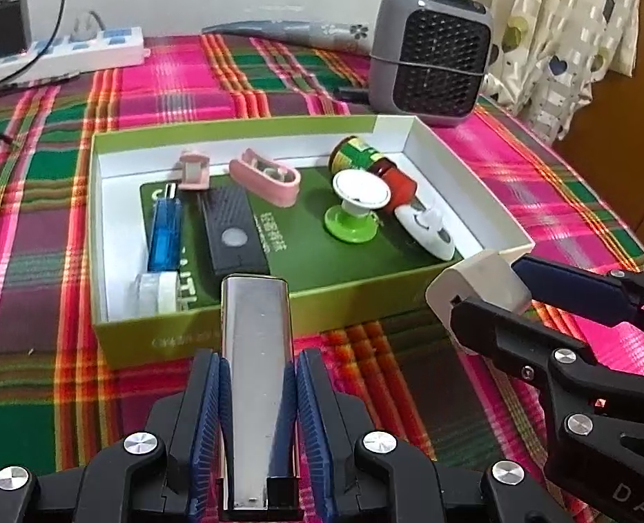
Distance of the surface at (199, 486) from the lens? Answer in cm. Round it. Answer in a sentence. The distance between the lens and the surface at (199, 486) is 7 centimeters.
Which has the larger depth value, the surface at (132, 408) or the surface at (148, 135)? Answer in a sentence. As for the surface at (132, 408) and the surface at (148, 135), the farther away is the surface at (148, 135).
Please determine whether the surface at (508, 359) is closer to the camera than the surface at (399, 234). yes
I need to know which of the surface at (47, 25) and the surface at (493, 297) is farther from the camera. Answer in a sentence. When the surface at (47, 25) and the surface at (493, 297) are compared by camera distance, the farther is the surface at (47, 25).
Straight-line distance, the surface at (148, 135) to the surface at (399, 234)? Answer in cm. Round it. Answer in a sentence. A straight line from the surface at (148, 135) to the surface at (399, 234) would be 17 centimeters long.
